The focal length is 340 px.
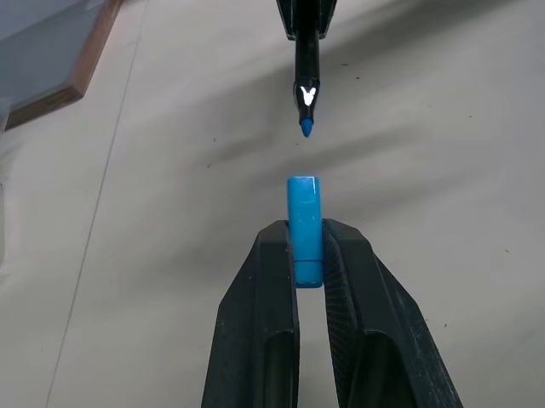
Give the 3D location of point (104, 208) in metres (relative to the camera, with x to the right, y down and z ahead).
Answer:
(-0.128, 0.003, 0.252)

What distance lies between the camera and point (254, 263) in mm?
77

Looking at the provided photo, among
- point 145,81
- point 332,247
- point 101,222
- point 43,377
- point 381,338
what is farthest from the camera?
point 145,81

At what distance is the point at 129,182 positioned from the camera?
25.8 centimetres

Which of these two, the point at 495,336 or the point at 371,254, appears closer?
the point at 371,254

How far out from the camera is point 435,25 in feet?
0.748

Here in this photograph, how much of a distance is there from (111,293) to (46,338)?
5.0 centimetres

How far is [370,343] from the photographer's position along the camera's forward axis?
2.36 inches

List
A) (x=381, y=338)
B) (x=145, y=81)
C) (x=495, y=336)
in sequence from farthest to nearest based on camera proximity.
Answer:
(x=145, y=81) → (x=495, y=336) → (x=381, y=338)

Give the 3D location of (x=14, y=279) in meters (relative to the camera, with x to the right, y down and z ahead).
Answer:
(-0.191, 0.056, 0.245)

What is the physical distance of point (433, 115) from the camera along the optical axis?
187mm

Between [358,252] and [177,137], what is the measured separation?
0.727 ft

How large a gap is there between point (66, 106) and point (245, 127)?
26.4 cm

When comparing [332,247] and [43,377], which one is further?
[43,377]

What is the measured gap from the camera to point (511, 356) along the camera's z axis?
117mm

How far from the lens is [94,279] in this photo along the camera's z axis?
21.6cm

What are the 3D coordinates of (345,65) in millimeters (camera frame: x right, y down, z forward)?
(51, -99, 237)

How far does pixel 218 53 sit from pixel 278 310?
307 mm

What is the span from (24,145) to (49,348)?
26.5 centimetres

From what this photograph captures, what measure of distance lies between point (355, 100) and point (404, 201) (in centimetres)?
8.3

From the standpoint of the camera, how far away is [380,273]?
71mm

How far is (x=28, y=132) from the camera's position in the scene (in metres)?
0.380

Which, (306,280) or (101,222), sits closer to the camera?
(306,280)
